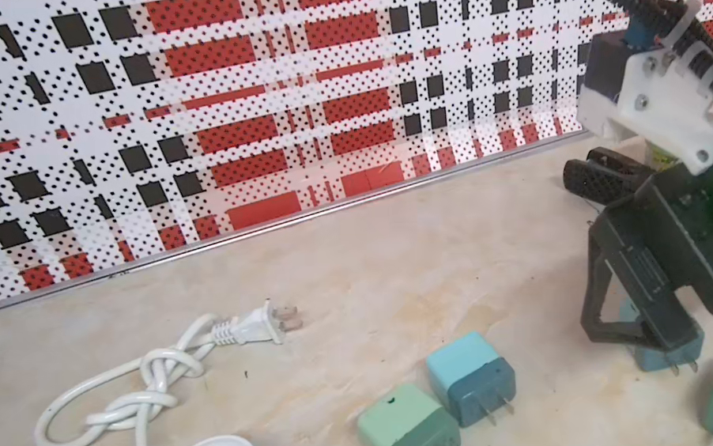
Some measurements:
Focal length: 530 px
The surface at (x=298, y=272) sits 47.7 centimeters from the camera.
Comparing how far the surface at (x=278, y=307) and the surface at (x=249, y=66) are from the camera, the farther is the surface at (x=249, y=66).
Between the surface at (x=685, y=153) and the surface at (x=2, y=421), the one more in the foreground is the surface at (x=685, y=153).
The z-distance from the camera to the surface at (x=605, y=202) is 46.4 centimeters.
From the viewpoint of this photo, the surface at (x=299, y=236) is 52.4 centimeters away.
